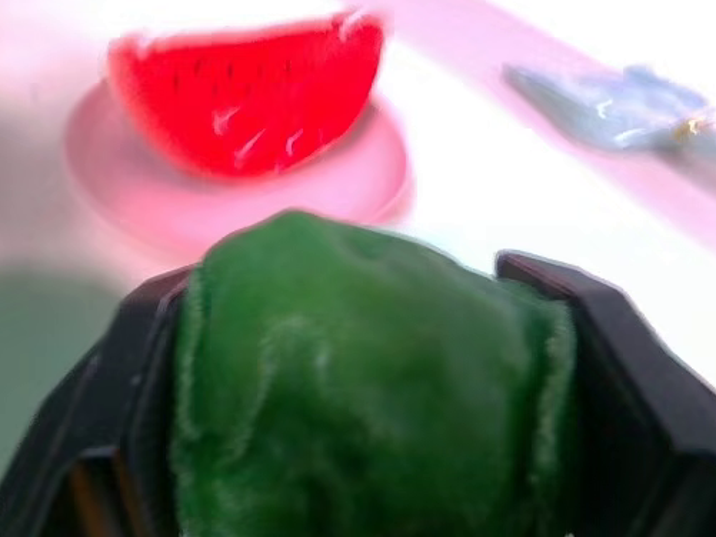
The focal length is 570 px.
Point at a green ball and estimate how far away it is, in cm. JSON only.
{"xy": [375, 429], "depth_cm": 5.9}
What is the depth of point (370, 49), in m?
0.34
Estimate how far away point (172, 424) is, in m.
0.07
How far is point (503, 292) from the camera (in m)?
0.07
